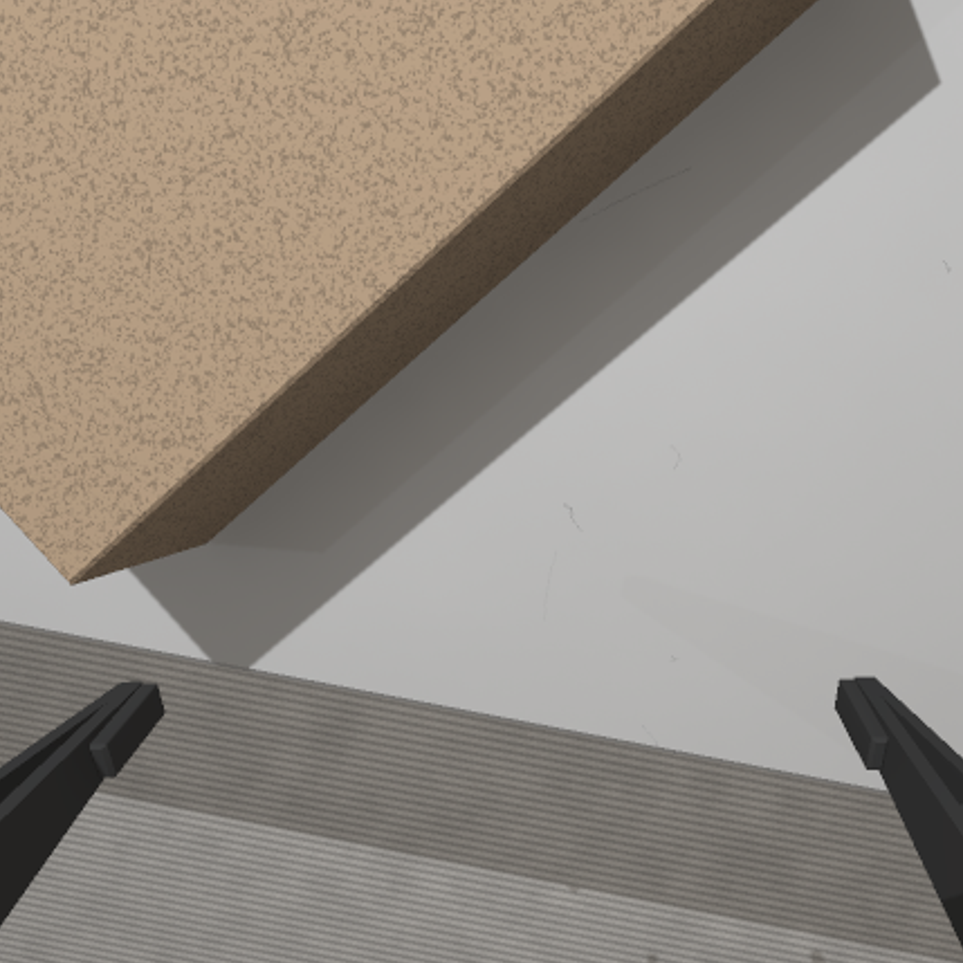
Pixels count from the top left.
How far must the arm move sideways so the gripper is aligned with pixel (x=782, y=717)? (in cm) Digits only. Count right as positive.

7

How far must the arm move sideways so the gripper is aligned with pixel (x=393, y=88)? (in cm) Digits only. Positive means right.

-2

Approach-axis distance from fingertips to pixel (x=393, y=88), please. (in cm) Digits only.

7

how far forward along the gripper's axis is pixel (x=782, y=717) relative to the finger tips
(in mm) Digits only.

77

